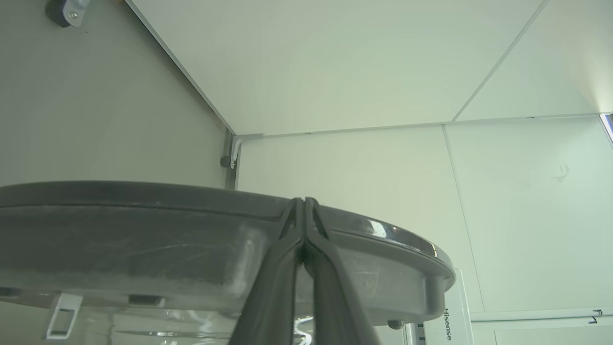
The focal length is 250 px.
* **pixel (300, 161) camera range:** 104.4 centimetres.
* **pixel (429, 208) camera range:** 92.6 centimetres.
* **distance from camera to pixel (331, 108):** 91.8 centimetres.
* **greater camera distance (pixel (446, 141), pixel (493, 49)):** Pixel (446, 141).
* **depth to pixel (340, 143):** 104.4 centimetres.
* **pixel (322, 181) depth (from camera):** 100.6 centimetres.
